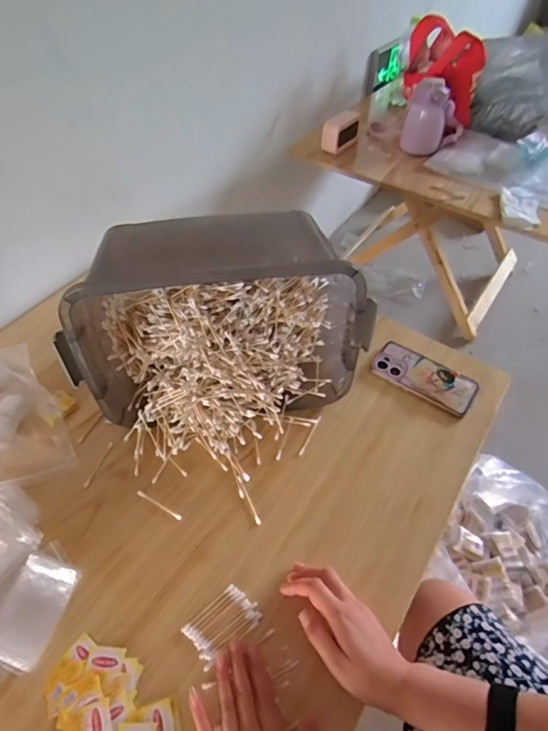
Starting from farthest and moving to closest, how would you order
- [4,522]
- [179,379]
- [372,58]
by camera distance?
[372,58]
[179,379]
[4,522]

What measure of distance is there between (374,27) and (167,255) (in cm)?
173.4

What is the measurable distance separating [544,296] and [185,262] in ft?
5.69

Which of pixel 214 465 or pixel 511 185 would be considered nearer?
pixel 214 465

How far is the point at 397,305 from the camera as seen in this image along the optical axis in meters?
1.70

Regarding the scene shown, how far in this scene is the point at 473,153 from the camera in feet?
4.07

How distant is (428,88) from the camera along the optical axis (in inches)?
45.29

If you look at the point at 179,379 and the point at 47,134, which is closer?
the point at 179,379

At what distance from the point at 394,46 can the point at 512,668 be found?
170.9cm

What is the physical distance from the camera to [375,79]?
1581 millimetres

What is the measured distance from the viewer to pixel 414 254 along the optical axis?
165.8cm

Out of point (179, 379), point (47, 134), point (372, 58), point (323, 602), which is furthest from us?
point (372, 58)

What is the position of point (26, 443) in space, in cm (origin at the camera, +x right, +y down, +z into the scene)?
(-34.9, 11.0, 62.2)

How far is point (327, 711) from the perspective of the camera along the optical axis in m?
0.45

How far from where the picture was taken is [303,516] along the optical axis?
574 mm

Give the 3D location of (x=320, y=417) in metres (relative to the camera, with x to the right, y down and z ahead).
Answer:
(0.071, 0.079, 0.671)

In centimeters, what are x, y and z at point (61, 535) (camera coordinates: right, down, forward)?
(-26.8, 21.5, 55.7)

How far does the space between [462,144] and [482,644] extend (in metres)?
1.33

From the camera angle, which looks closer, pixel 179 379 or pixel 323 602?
pixel 323 602

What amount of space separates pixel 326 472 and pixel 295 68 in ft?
3.76

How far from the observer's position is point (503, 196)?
1098mm

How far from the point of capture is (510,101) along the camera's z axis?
1315 mm

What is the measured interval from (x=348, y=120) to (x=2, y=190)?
0.90 metres
